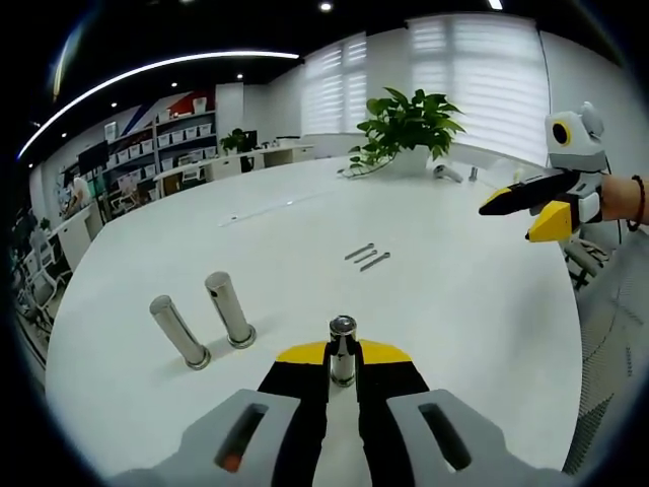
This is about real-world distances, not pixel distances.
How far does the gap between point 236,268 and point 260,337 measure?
119mm

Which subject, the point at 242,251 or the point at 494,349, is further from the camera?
the point at 242,251

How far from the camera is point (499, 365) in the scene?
121 millimetres

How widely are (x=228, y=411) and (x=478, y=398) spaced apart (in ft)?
0.52

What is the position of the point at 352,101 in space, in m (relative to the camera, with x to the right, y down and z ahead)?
(0.200, -2.189, 2.701)

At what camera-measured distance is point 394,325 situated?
0.18m

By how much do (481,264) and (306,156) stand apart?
126.53 inches

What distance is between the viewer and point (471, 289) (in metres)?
0.21

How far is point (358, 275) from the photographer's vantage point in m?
0.24

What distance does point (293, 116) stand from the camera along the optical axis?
3.84 meters

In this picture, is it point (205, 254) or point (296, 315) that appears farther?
point (205, 254)

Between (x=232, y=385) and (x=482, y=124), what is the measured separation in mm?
2534

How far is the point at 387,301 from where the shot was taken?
0.20 meters

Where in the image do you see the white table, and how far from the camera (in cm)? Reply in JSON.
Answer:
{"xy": [455, 303], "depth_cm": 19.3}

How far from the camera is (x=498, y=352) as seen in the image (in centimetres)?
13.3

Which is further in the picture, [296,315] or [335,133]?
[335,133]

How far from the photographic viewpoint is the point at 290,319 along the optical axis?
18.4 cm

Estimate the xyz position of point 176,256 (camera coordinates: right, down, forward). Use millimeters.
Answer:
(-260, 14, 273)
